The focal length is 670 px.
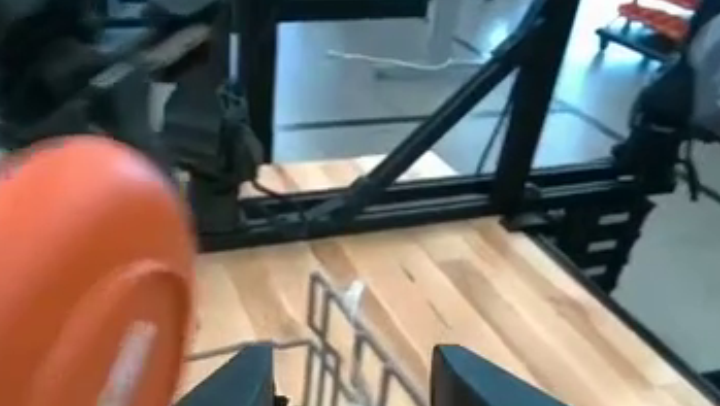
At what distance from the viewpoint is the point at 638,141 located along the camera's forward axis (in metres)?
0.95

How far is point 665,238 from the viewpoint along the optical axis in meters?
2.59

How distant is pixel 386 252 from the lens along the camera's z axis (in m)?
0.76

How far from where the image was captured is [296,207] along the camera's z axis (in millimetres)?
768

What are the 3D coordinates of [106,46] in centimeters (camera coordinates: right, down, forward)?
(-11.7, -7.2, 30.4)

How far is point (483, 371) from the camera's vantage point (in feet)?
0.31

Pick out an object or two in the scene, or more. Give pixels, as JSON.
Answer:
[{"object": "orange plate", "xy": [27, 359]}]

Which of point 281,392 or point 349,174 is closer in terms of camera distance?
point 281,392

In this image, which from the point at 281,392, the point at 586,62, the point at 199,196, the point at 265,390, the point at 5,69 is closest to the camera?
the point at 265,390

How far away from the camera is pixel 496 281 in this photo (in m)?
0.73

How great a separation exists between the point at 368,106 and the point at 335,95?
0.18 m

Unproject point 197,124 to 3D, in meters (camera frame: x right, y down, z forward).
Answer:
(-0.153, -0.073, 0.622)

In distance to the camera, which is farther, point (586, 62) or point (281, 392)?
point (586, 62)

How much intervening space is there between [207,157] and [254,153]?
63 millimetres

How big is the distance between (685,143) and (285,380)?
655mm

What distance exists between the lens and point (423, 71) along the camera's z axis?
3.68 metres

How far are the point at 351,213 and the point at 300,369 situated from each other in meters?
0.24

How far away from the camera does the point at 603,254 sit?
37.39 inches
